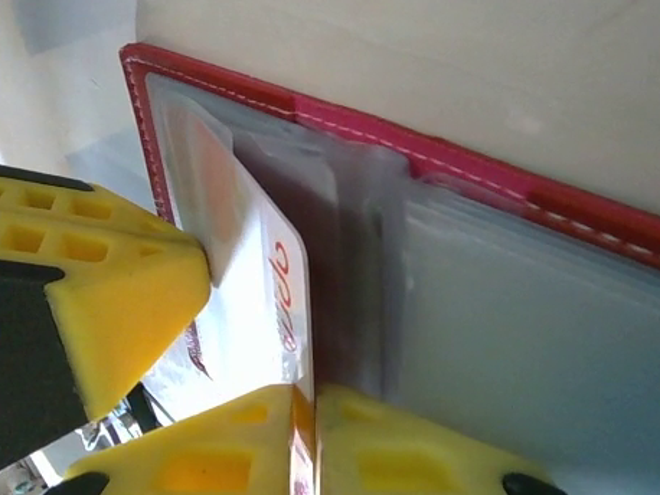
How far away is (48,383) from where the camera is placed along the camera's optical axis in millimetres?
113

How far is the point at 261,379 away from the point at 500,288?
0.08 meters

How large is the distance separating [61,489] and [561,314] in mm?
61

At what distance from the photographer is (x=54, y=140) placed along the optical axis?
212mm

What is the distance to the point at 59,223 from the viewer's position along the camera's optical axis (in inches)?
4.82

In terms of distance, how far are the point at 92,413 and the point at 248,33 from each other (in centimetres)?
8.4

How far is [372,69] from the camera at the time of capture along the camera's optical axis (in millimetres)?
76

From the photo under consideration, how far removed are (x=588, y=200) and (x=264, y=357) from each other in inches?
3.48

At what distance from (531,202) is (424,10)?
26 mm

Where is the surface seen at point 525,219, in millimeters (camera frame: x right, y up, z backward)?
(23, 3, -69)

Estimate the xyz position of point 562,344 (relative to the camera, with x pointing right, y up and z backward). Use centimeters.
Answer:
(2.9, -1.2, -7.4)

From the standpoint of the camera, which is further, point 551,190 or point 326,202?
point 326,202

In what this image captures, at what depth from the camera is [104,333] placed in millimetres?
114

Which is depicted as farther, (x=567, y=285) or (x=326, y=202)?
(x=326, y=202)

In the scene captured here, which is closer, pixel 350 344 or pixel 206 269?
pixel 350 344

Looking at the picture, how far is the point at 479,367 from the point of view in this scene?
0.288 feet

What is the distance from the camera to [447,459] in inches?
2.76

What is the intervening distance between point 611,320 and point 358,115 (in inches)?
1.65

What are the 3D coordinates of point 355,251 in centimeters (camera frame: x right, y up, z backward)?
(0.4, 0.0, -9.5)

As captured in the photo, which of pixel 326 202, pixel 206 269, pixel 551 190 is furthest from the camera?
pixel 206 269

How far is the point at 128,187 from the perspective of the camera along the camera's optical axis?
0.17m

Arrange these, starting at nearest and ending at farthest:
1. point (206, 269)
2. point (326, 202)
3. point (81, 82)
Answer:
point (326, 202), point (206, 269), point (81, 82)

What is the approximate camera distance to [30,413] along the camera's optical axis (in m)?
0.11
